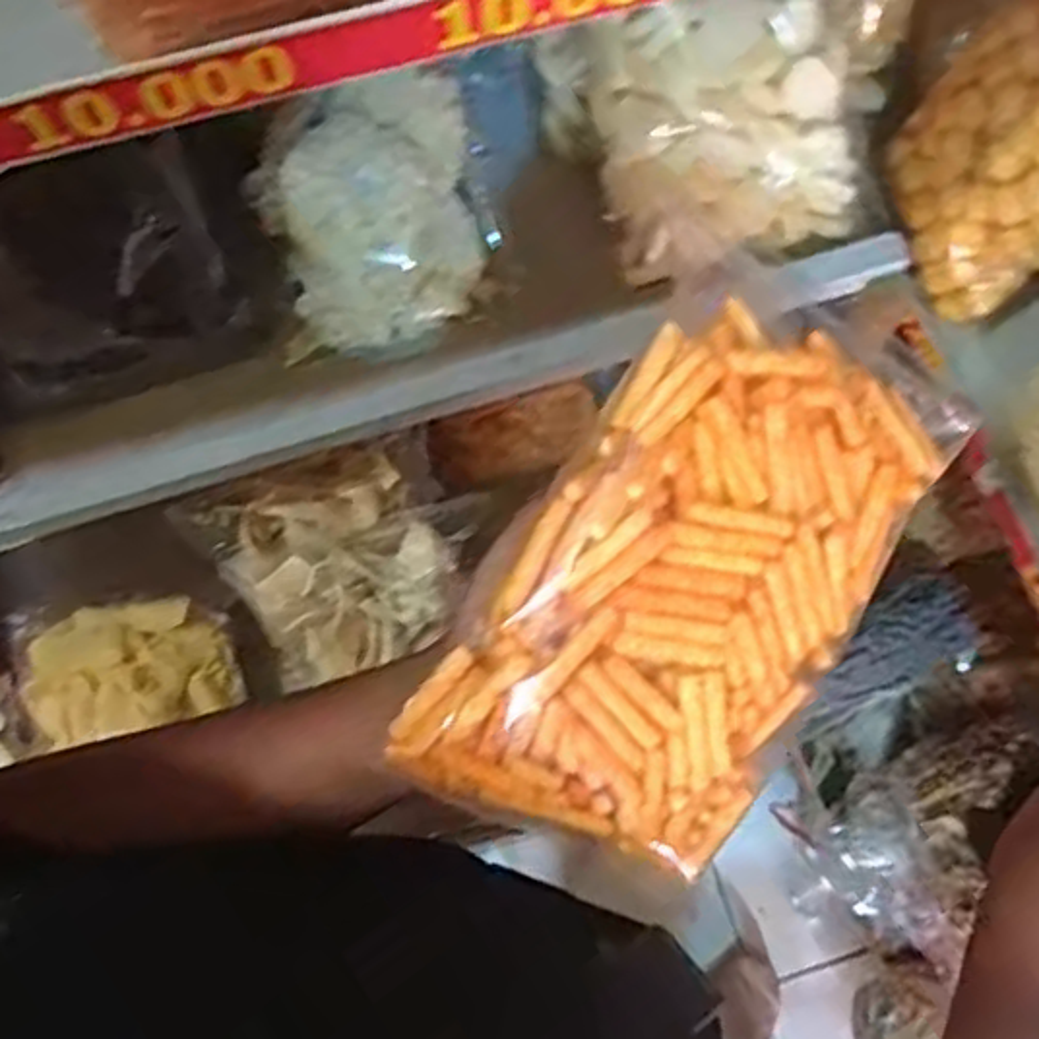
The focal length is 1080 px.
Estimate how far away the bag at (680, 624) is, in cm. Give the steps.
Endpoints: (839, 324), (513, 817)
Actual size ~ 24.3 cm
Apparent size = sqrt((839 - 513)**2 + (817 - 324)**2) = 591 px
Depth = focal length * actual size / apparent size = 1080 * 24.3 / 591 = 44.4 cm
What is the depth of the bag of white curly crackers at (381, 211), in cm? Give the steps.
Endpoints: (336, 85), (409, 345)
Actual size ~ 16.4 cm
Apparent size = sqrt((409 - 336)**2 + (345 - 85)**2) = 270 px
Depth = focal length * actual size / apparent size = 1080 * 16.4 / 270 = 65.6 cm
